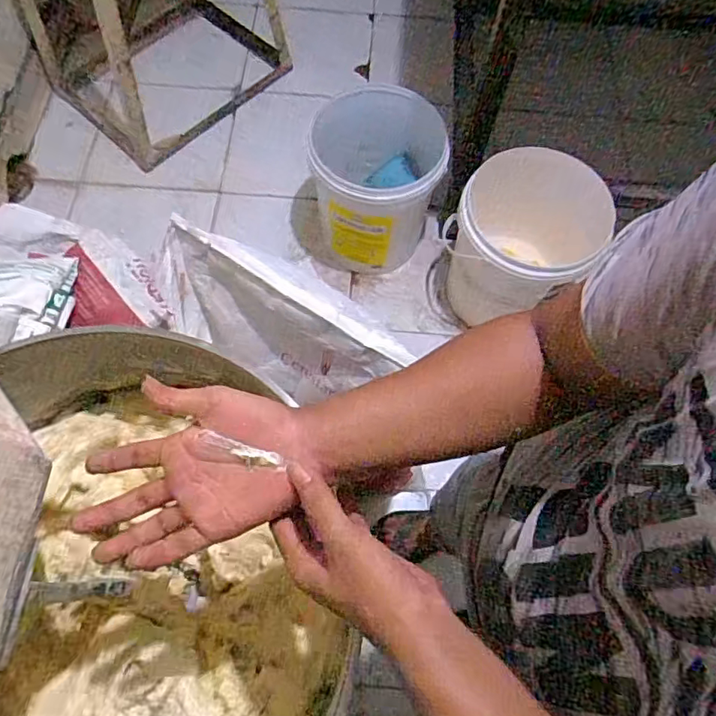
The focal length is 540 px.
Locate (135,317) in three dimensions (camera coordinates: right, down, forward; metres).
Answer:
(-0.509, -0.092, 1.242)

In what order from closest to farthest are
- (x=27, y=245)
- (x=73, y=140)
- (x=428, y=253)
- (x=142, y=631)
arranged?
(x=142, y=631), (x=27, y=245), (x=428, y=253), (x=73, y=140)

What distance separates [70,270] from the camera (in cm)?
116.7

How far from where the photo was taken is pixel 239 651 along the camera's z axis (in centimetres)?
56.4

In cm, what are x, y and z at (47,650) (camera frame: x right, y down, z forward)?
(-31.4, 29.6, 54.9)

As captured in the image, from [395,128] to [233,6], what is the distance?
57.47 inches

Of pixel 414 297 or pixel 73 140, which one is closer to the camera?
pixel 414 297

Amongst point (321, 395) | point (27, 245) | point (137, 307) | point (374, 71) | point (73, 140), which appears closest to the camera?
point (321, 395)

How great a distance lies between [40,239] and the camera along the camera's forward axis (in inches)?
52.94

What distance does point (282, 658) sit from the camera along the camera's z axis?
1.832 ft

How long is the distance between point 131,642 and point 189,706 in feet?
0.289

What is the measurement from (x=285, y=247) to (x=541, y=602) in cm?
141.4

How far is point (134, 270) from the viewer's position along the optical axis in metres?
1.246

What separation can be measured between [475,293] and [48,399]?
1022 millimetres

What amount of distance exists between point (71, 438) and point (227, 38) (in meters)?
1.963

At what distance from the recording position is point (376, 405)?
36.1 centimetres

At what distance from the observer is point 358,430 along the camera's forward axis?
14.01 inches

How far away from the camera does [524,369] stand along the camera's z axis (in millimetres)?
357

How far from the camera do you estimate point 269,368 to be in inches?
32.08

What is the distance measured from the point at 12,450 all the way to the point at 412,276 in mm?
1360

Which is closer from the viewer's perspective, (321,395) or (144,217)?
(321,395)

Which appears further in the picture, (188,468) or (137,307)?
(137,307)

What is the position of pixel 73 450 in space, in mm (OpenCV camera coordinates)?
(-317, 104, 606)
